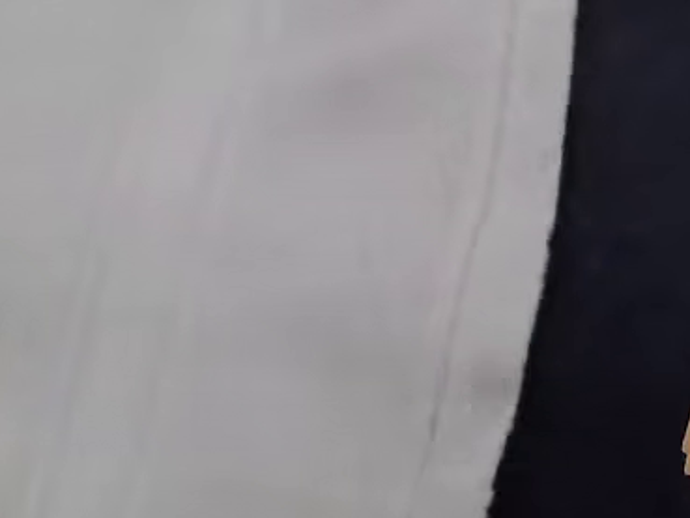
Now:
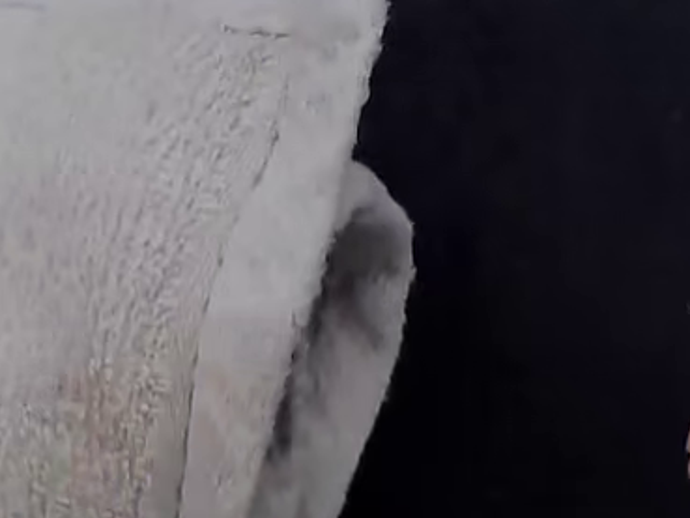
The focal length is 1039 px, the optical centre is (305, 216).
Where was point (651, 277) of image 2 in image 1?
out of view
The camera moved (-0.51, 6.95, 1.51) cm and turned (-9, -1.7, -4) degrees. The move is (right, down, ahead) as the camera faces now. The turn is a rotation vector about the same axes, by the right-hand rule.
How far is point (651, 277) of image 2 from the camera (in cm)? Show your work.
Match in image 1: out of view, so can't triangulate
Estimated depth: about 14.7 cm
